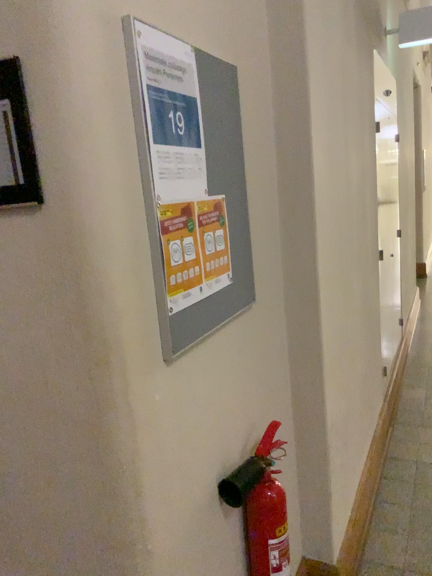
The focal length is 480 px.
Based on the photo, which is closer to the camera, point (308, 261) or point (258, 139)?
point (258, 139)

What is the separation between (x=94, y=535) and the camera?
85 cm

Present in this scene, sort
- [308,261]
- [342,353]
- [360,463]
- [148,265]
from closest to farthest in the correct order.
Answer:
[148,265] → [308,261] → [342,353] → [360,463]

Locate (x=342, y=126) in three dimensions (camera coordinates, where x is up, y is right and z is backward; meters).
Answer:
(0.64, 0.52, -1.97)

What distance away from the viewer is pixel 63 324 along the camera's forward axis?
771mm

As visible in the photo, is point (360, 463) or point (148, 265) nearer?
point (148, 265)

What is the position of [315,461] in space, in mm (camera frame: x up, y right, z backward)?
(-609, 339, -1617)

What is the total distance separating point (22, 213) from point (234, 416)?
74 centimetres

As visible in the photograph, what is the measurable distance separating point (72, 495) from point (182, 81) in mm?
801

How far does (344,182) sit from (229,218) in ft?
3.44

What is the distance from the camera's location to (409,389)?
331 centimetres

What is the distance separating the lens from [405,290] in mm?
3578

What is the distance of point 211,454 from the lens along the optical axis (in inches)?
43.2

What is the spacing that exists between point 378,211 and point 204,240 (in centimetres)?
280

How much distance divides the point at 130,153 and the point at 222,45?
0.52 m

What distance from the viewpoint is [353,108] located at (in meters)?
2.16

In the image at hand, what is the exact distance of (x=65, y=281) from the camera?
0.75 meters

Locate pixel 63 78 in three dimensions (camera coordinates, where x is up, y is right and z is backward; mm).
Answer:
(294, -221, -692)

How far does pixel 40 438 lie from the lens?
83cm

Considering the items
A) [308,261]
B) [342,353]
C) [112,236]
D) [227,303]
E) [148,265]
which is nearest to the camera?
[112,236]

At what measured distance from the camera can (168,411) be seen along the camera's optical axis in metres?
0.93

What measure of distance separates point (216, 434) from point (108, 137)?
2.33 ft

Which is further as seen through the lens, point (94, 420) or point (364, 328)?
point (364, 328)
